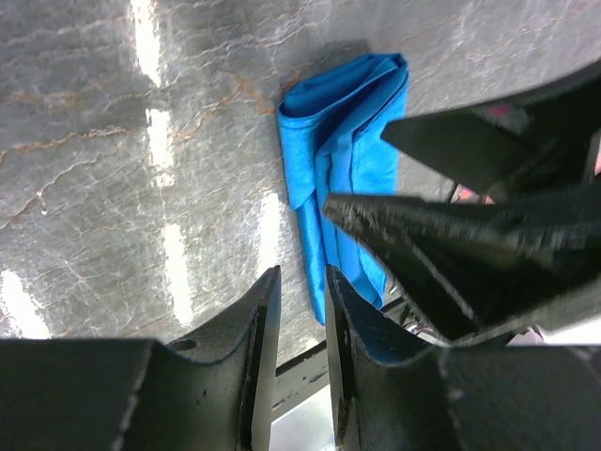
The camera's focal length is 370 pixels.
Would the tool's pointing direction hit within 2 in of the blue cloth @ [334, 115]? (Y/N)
Y.

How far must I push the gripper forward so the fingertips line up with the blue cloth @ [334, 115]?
10 cm.

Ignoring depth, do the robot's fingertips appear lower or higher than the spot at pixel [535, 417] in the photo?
Higher.

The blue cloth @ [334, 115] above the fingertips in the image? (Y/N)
Y.

